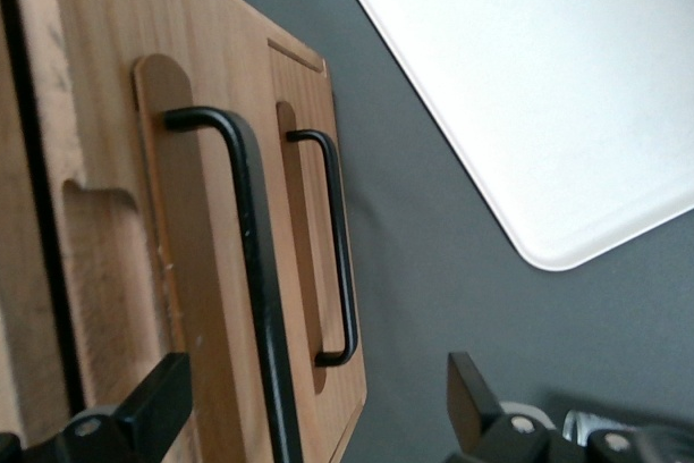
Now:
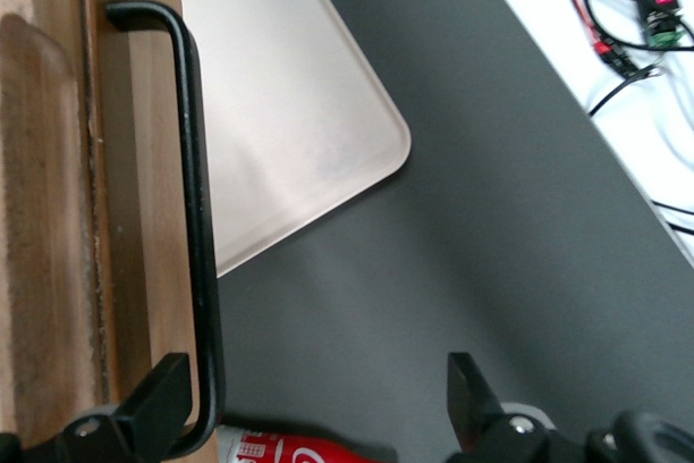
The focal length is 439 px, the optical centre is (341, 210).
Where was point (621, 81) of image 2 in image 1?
out of view
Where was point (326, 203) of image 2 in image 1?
out of view
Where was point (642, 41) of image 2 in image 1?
out of view
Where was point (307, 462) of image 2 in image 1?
out of view
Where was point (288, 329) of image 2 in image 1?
[666, 318]
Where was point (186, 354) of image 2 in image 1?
on the gripper
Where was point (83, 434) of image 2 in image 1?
on the gripper
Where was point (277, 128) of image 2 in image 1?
[662, 81]
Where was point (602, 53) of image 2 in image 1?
out of view
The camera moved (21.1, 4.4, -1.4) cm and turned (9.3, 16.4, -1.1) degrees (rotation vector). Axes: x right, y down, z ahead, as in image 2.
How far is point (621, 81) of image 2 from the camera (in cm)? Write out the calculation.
Same point in image 1: out of view, so can't triangulate
Depth by eye: about 45.2 cm
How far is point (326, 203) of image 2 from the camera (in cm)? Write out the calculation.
Same point in image 1: out of view, so can't triangulate
Depth by eye: about 42.7 cm
